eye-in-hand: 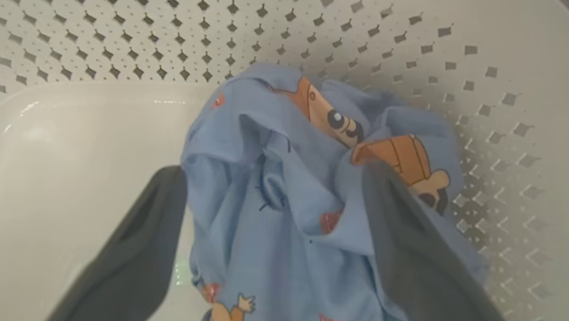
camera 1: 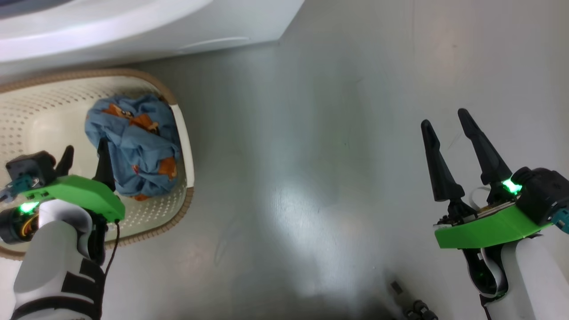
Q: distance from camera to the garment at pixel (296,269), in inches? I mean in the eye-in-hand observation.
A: ~6.6 inches.
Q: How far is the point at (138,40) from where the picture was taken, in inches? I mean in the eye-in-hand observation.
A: ~8.6 inches.
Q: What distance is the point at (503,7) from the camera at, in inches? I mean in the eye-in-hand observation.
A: ~6.0 inches.
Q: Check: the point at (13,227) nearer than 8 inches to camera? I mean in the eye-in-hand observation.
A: No.
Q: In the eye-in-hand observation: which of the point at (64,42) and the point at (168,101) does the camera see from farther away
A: The point at (168,101).
